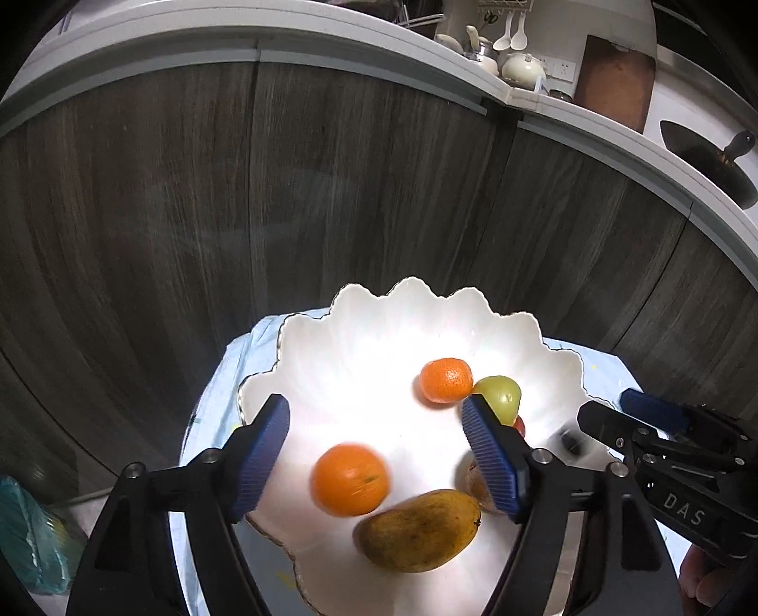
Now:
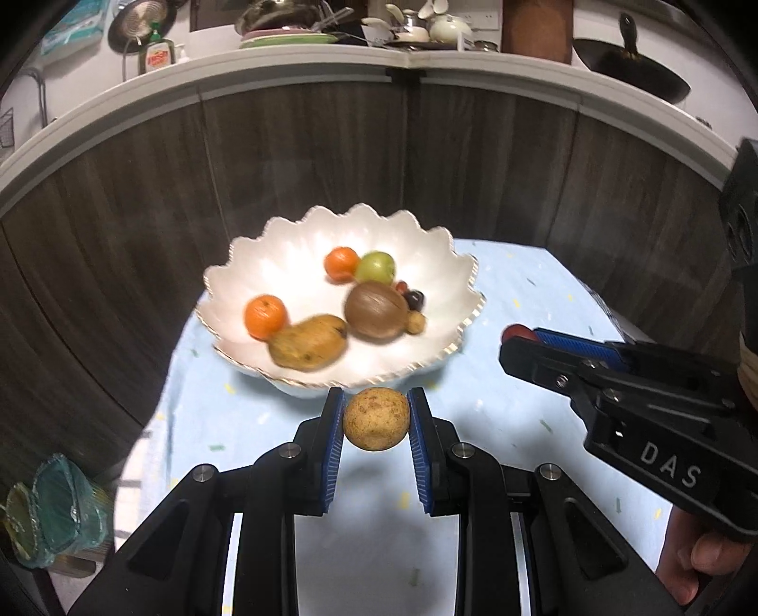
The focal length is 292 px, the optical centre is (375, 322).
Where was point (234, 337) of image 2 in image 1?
[298, 524]
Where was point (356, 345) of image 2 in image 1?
hidden
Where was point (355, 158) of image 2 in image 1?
[426, 198]
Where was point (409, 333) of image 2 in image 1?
hidden
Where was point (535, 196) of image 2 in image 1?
[618, 295]
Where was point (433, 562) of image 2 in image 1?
out of view
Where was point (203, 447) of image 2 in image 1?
out of view
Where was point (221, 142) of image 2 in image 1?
[270, 130]
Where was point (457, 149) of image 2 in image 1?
[543, 218]
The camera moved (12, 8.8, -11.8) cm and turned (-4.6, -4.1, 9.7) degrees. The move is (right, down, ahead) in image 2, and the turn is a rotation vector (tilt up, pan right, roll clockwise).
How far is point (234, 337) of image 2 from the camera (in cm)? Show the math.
In image 1: (298, 524)
Lens distortion: too large to triangulate
Depth ≈ 25.4 cm
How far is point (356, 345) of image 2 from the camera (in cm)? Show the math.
In image 1: hidden, so can't triangulate
Depth ≈ 28.7 cm
